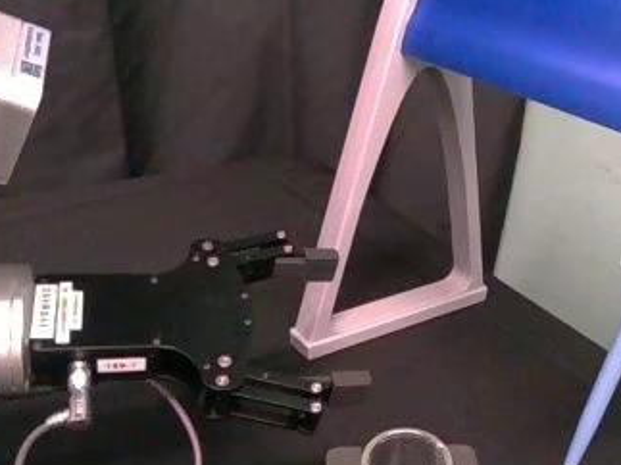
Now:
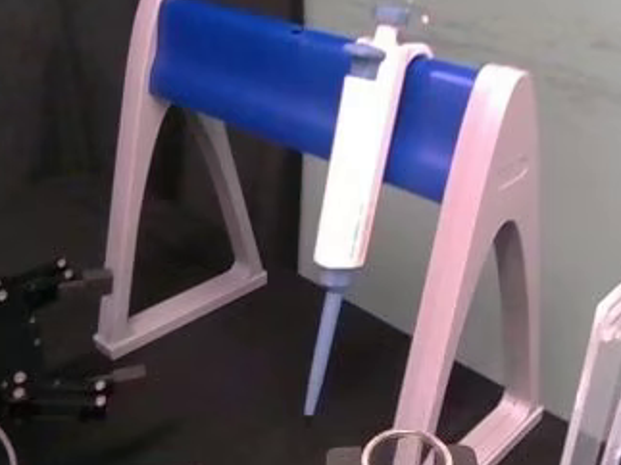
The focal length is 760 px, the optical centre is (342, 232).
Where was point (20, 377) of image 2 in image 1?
[224, 361]
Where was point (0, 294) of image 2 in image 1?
[212, 260]
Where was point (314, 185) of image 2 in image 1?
[523, 204]
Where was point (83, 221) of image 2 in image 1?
[284, 206]
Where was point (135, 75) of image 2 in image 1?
[387, 30]
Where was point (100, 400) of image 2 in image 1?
[316, 406]
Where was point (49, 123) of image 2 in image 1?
[259, 101]
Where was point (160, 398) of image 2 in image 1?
[361, 414]
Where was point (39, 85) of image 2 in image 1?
[256, 59]
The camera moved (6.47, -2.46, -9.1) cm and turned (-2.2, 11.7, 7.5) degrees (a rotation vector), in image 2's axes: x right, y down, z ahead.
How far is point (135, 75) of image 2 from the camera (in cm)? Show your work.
Match in image 1: (387, 30)
Lens distortion: small
With the camera's turn undone = (387, 30) rotated by (2.2, -11.7, -7.5) degrees = (201, 2)
Shift in y = 2 − 75 = -73 px
Pixels from centre = 2 − 232 = -230 px
Depth = (focal length × move down − pixels from centre × move ahead) / shift = (760 × (-2.46) − (-230) × (-9.1)) / (-73) = (-1869.6 − 2093) / (-73) = -3962.6 / (-73) = 54.3 cm
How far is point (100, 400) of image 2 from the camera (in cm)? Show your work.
Match in image 1: (316, 406)
Lens distortion: small
With the camera's turn undone = (316, 406) rotated by (2.2, -11.7, -7.5) degrees = (180, 392)
Shift in x = 180 − 100 = 80 px
Pixels from centre = 180 − 342 = -162 px
Depth = (focal length × move right − pixels from centre × move ahead) / shift = (760 × 6.47 − (-162) × (-9.1)) / 80 = (4917.2 − 1474.2) / 80 = 3443 / 80 = 43.0 cm
